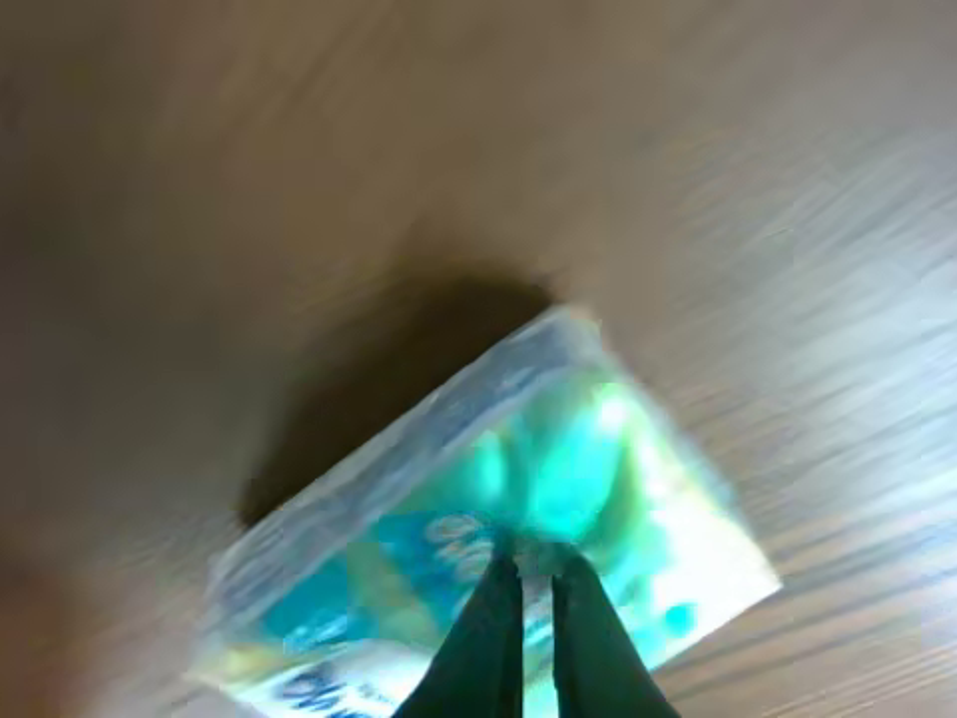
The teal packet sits 2.0 centimetres from the gripper's fingertips.
